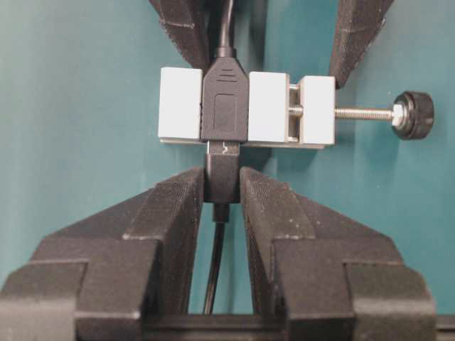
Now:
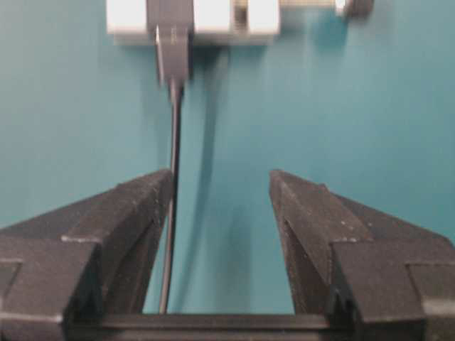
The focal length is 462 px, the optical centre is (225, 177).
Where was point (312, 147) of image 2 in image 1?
hidden
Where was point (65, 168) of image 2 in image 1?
hidden
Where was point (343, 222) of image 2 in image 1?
on the gripper
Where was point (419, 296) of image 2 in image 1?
on the gripper
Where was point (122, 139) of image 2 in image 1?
hidden
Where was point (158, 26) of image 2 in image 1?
moved
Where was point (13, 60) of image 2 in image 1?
out of view
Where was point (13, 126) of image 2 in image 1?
out of view
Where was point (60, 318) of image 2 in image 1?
on the gripper
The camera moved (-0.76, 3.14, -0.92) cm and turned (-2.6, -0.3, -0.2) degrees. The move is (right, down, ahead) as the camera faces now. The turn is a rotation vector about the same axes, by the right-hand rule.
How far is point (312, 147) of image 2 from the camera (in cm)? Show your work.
In image 1: hidden, so can't triangulate
Depth ≈ 19.5 cm
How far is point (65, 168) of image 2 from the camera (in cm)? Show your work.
In image 1: hidden, so can't triangulate
Depth ≈ 18.9 cm
